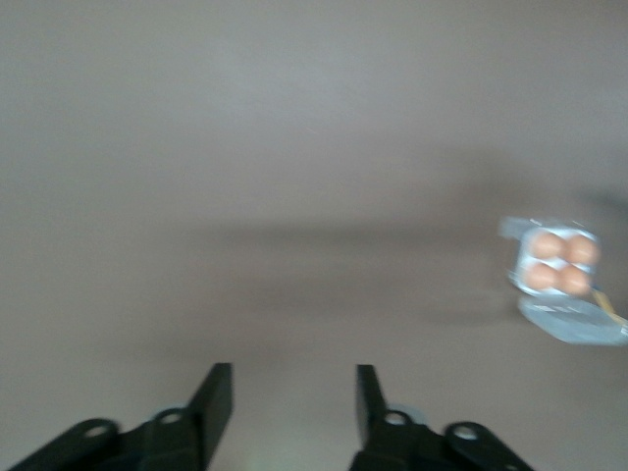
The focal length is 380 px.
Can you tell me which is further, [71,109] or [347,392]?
[347,392]

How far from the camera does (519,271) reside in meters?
0.559

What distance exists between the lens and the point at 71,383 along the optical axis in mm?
581

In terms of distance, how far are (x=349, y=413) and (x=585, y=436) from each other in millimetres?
421

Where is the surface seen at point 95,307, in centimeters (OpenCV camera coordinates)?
(-32.6, 10.0, 55.5)

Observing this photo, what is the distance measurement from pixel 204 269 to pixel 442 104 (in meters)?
0.404

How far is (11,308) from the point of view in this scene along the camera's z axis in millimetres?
548

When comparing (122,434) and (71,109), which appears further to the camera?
(71,109)

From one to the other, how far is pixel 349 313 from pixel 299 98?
317 millimetres

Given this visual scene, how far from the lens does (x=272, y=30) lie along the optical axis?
482 mm

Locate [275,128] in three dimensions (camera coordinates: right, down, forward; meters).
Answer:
(-0.056, -0.150, 0.510)

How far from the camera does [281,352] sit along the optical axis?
588mm

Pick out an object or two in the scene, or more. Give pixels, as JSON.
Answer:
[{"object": "box", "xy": [574, 321]}]

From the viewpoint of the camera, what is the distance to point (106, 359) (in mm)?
576

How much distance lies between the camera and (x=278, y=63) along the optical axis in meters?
0.491

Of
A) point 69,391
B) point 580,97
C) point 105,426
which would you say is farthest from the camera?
point 69,391

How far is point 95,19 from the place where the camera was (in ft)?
1.533

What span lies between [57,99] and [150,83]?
122 mm
